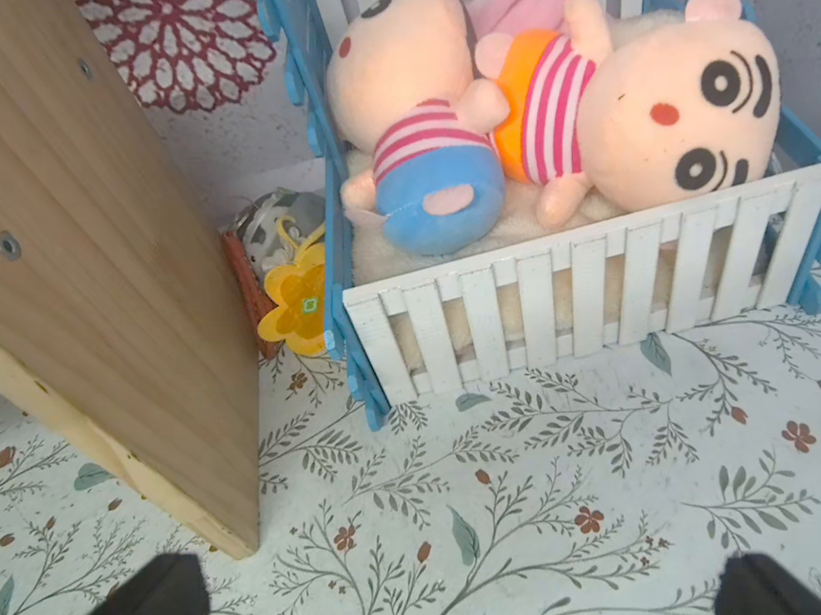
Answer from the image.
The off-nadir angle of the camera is 42°.
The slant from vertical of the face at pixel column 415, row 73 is 40°.
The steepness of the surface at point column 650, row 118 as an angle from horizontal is 49°.
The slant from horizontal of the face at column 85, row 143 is 89°.
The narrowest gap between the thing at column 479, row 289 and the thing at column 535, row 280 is 1.2 centimeters.
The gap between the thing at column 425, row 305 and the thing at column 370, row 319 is 1.2 centimeters.
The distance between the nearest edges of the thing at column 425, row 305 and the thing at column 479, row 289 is 1.2 centimeters.
